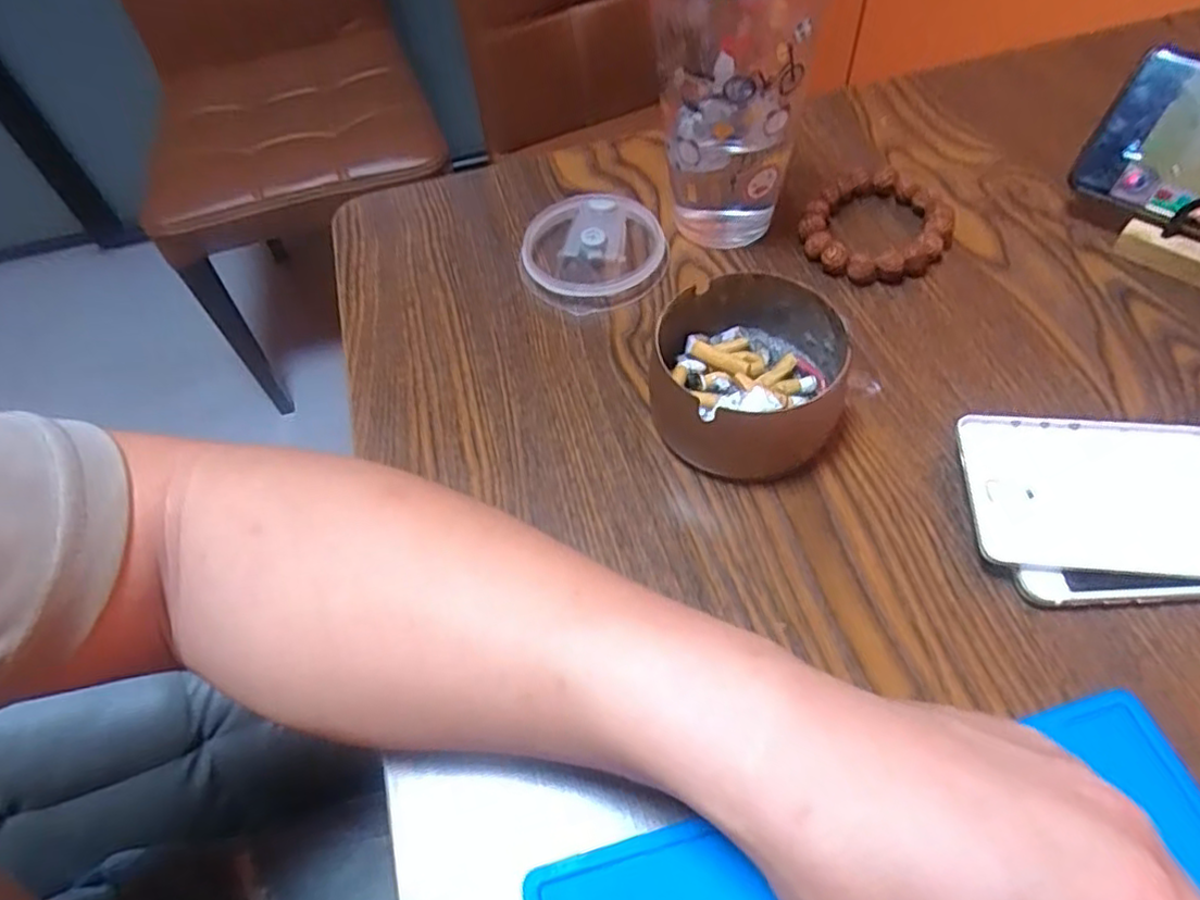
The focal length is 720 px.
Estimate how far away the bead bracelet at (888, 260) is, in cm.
40.5
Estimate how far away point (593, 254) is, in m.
0.405
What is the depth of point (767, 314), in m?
0.308
